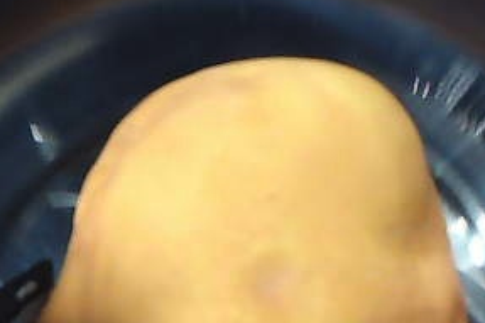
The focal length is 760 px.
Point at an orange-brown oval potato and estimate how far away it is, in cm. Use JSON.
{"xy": [254, 313], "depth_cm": 8.4}
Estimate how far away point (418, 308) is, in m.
0.093
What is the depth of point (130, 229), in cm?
9.2
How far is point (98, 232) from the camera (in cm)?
9.5
